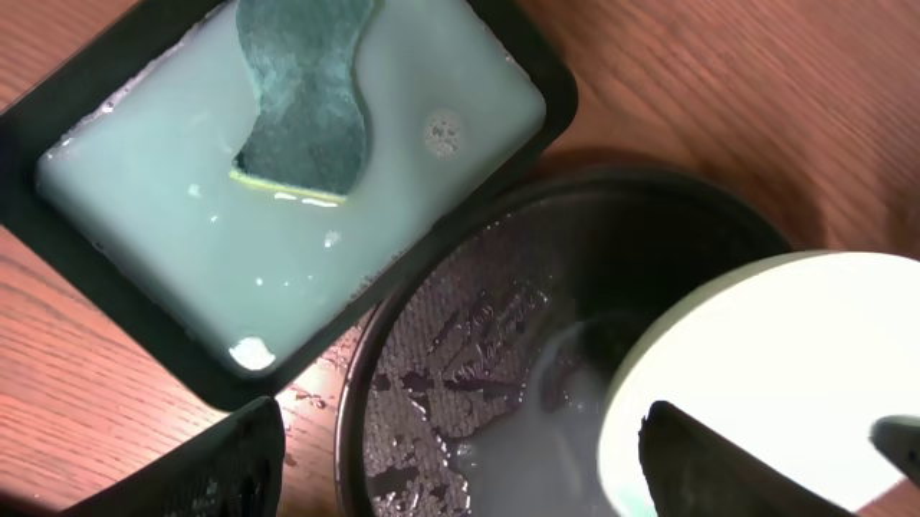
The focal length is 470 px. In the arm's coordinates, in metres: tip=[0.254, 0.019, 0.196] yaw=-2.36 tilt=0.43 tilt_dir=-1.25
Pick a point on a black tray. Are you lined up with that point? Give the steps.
Black tray: pixel (68, 95)
Spot straight below the gripper: (397, 292)
Gap right in the picture ~ -0.160 m
Gap up in the picture ~ 0.103 m
Picture right, in the arm's axes = (cos(yaw), sin(yaw)) = (cos(-2.36), sin(-2.36)) = (-0.710, -0.704)
Picture up, in the arm's axes = (-sin(yaw), cos(yaw)) = (0.704, -0.710)
Move = gap right * picture right + gap up * picture up = -0.160 * (-0.710, -0.704) + 0.103 * (0.704, -0.710) = (0.186, 0.040) m
Goal = tip + move = (0.254, 0.019) + (0.186, 0.040) = (0.440, 0.059) m
Distance to move = sqrt(0.186**2 + 0.040**2) = 0.190 m
Lined up (within 0.02 m)? 0.190 >= 0.02, so no
